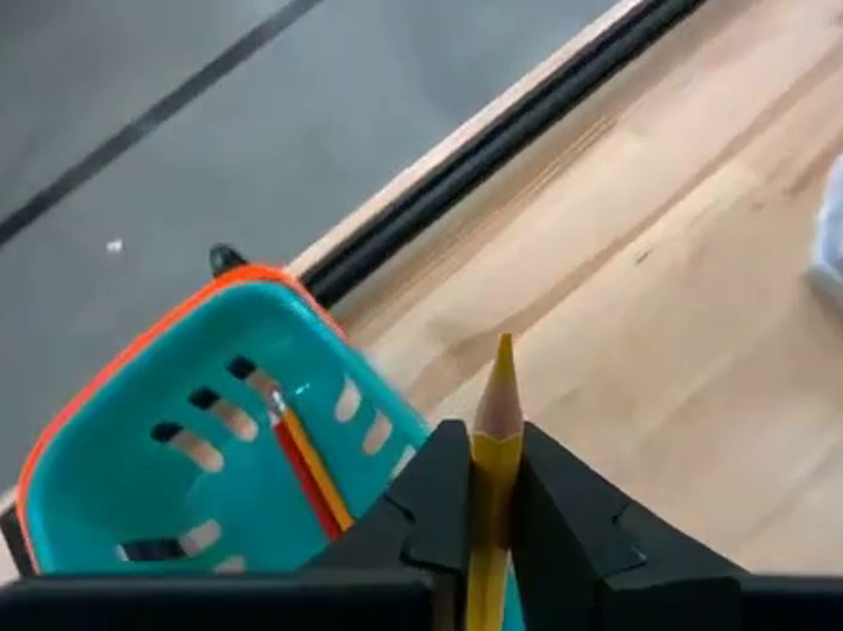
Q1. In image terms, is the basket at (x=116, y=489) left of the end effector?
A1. Yes

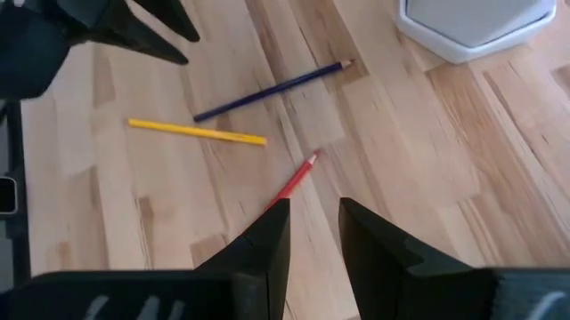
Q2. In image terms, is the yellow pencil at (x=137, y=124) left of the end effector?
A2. Yes

